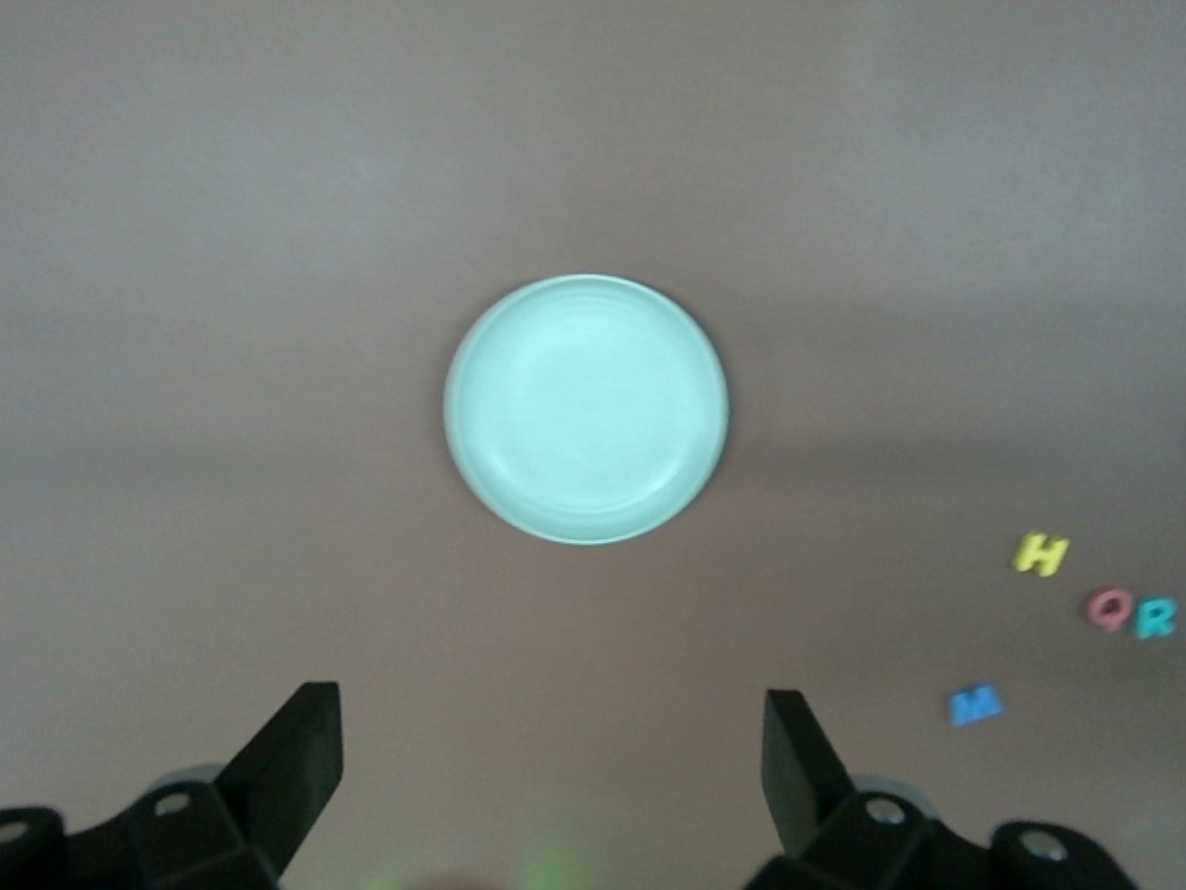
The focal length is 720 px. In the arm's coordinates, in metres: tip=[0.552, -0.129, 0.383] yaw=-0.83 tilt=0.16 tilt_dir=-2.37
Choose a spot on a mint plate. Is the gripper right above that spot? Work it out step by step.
Mint plate: at (584, 406)
Spot straight below the gripper: (581, 410)
Offset right in the picture: about 0.002 m
Offset up in the picture: about 0.002 m
Picture right, in the arm's axes = (cos(yaw), sin(yaw)) = (cos(-0.83), sin(-0.83)) = (0.675, -0.738)
Picture up, in the arm's axes = (-sin(yaw), cos(yaw)) = (0.738, 0.675)
Move = offset right * picture right + offset up * picture up = 0.002 * (0.675, -0.738) + 0.002 * (0.738, 0.675) = (0.003, 0.000) m
New position = tip + move = (0.552, -0.129) + (0.003, 0.000) = (0.555, -0.129) m
Distance to move = sqrt(0.003^2 + 0.000^2) = 0.003 m
Lined up (within 0.02 m)? 0.003 < 0.02, so yes
